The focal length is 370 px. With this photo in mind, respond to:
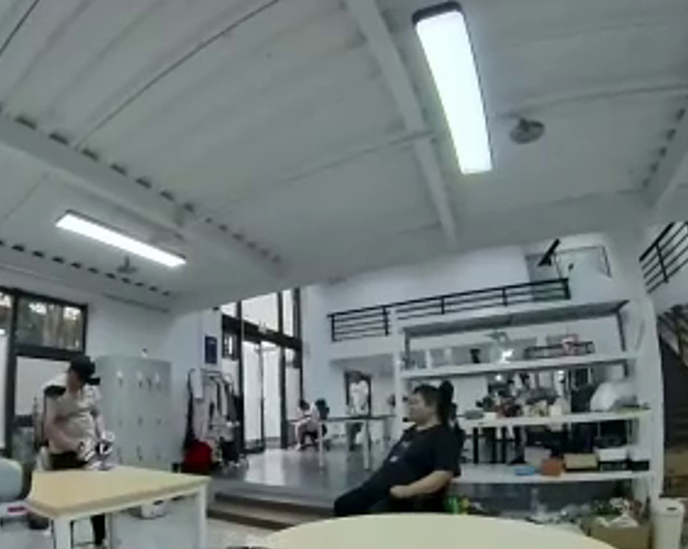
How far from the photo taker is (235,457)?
484.4 cm

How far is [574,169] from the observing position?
290.2 cm

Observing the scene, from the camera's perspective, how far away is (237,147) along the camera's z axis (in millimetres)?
2383

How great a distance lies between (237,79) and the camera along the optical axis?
188.1 centimetres

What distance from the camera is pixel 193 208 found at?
2.948 metres

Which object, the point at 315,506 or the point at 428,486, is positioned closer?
the point at 428,486

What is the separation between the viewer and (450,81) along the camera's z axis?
164.2 centimetres

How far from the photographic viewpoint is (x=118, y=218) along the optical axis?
2850 millimetres

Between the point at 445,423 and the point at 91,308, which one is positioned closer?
the point at 445,423

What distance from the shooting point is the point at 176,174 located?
2.514 m

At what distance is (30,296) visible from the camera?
3162mm

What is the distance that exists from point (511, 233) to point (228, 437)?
447.0 centimetres

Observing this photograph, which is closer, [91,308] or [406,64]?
[406,64]

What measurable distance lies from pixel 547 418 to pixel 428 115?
2.168 meters

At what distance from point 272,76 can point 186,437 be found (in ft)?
14.685

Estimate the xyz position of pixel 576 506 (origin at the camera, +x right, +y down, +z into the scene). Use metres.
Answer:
(1.922, 1.645, 2.372)

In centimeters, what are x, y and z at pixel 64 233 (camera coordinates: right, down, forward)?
(-253.4, -52.1, 284.9)

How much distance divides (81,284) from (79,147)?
2.214 metres

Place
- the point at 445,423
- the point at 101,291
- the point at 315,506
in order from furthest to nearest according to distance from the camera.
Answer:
1. the point at 101,291
2. the point at 315,506
3. the point at 445,423

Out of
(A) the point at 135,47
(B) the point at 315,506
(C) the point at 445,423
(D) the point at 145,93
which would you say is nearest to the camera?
(A) the point at 135,47

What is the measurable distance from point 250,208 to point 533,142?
2.205 metres

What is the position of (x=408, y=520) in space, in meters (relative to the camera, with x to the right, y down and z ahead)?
(0.255, 0.803, 1.068)

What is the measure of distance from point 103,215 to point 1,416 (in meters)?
2.406
